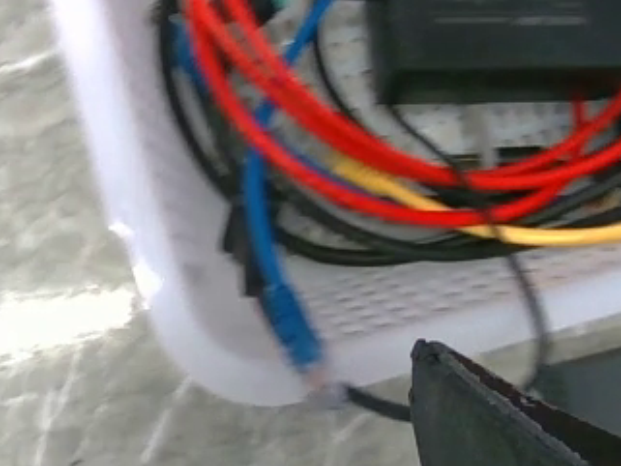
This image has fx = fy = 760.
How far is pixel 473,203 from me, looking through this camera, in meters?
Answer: approximately 0.305 m
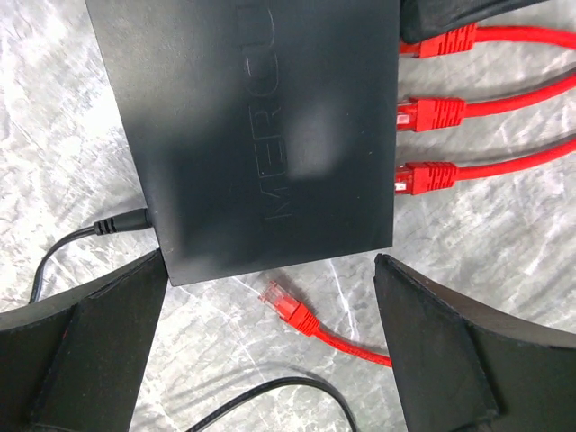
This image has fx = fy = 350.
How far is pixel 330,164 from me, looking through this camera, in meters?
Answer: approximately 0.135 m
